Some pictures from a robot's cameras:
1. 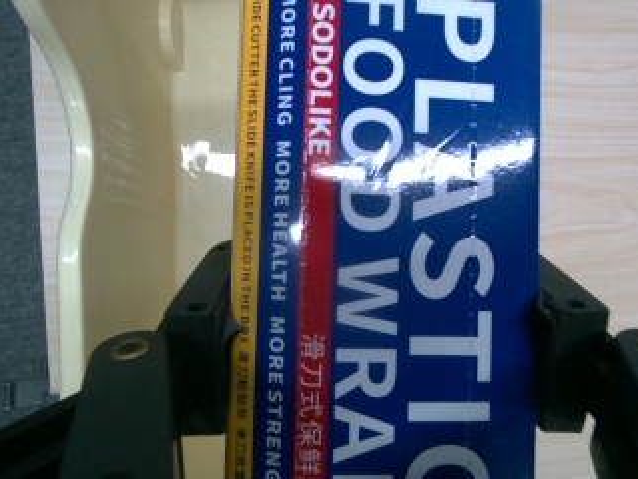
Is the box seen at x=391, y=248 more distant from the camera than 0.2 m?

no

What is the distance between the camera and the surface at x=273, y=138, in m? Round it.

Somewhere near 0.08 m.

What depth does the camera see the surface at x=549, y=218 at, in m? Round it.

Around 0.38 m.

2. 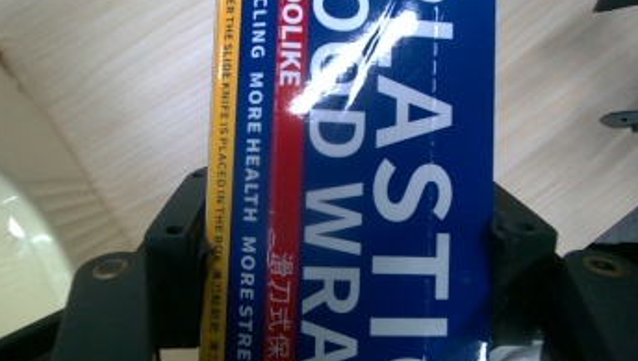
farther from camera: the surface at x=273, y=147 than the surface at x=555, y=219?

no

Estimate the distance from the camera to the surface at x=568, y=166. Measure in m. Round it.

The camera is 0.39 m from the surface at x=568, y=166.

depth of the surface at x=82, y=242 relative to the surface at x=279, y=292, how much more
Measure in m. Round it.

Estimated 0.15 m.

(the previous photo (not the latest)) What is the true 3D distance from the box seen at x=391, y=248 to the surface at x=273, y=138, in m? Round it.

roughly 0.03 m

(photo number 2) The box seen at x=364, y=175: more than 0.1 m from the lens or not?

no

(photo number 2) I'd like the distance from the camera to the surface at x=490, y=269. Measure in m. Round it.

Somewhere near 0.08 m.

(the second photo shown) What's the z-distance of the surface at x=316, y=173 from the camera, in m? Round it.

0.08 m or so.

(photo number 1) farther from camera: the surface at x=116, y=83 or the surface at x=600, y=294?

I'd go with the surface at x=600, y=294.

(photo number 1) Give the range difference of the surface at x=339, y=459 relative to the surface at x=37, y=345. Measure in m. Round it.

Looks like -0.95 m.

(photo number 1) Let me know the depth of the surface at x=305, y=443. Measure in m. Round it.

0.07 m.

